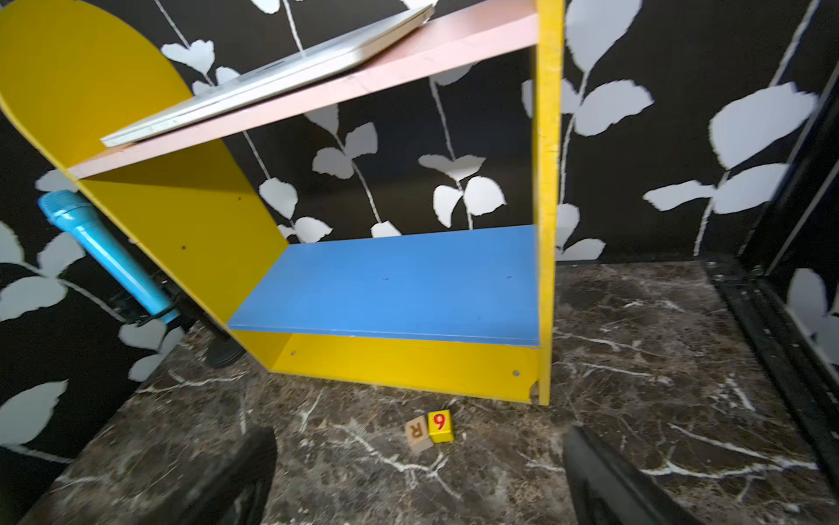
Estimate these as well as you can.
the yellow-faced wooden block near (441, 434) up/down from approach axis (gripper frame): 11in down
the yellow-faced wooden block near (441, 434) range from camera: 16in
